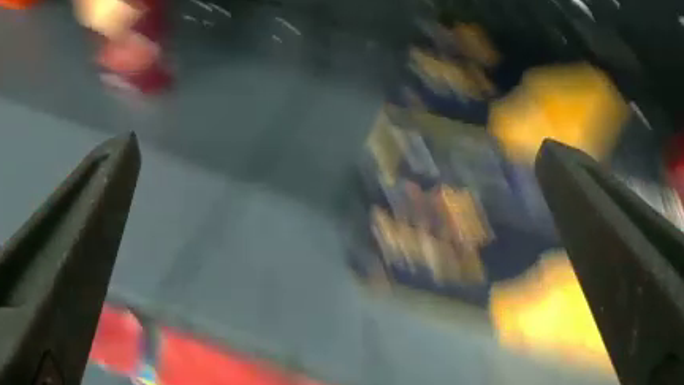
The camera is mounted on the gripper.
the point at (439, 81) depth value: 472mm
true distance the point at (320, 252) to the point at (252, 287): 53mm
sensor-to-point at (421, 330) distance: 323mm
depth reading for the point at (520, 46): 473mm
the point at (252, 287) depth estimate: 330mm
